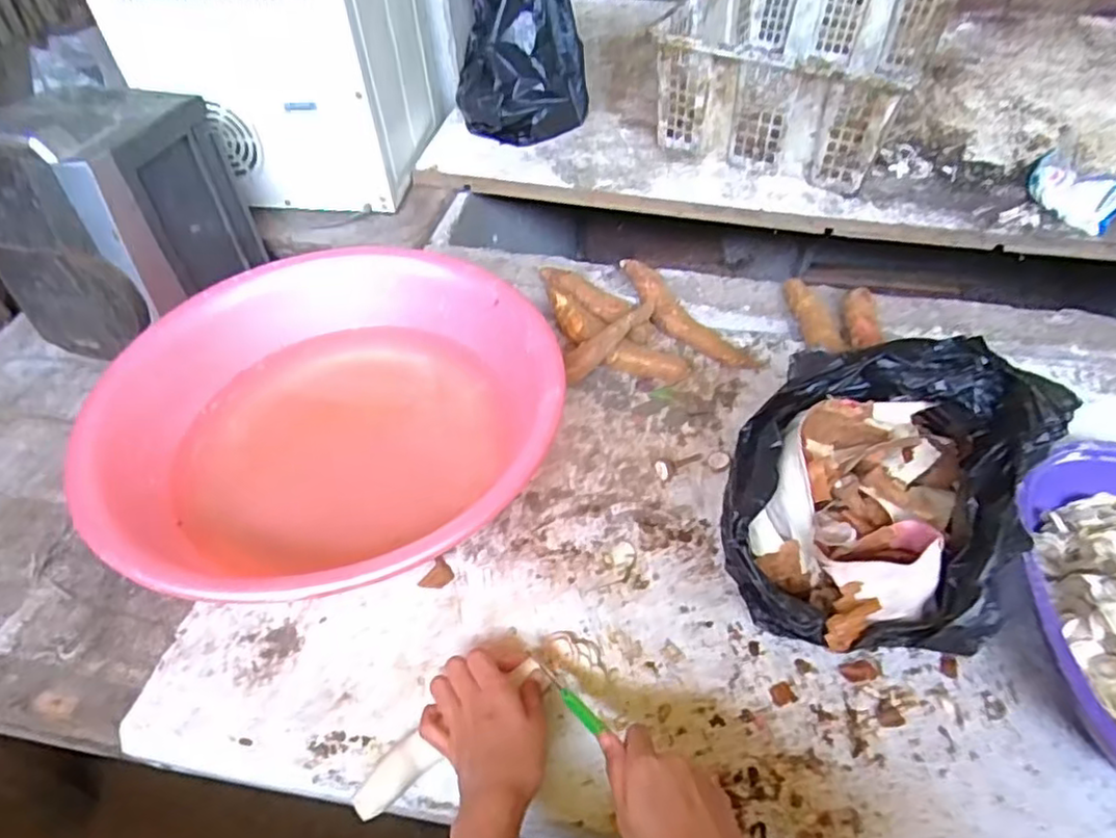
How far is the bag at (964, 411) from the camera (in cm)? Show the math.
Endpoints: (738, 432), (1066, 432)
Physical size ≈ 27.8 cm
Size in the image = 1066 − 738 = 328 px
Focal length ≈ 680 px
Depth = focal length × physical size / size in the image = 680 × 27.8 / 328 = 57.6 cm
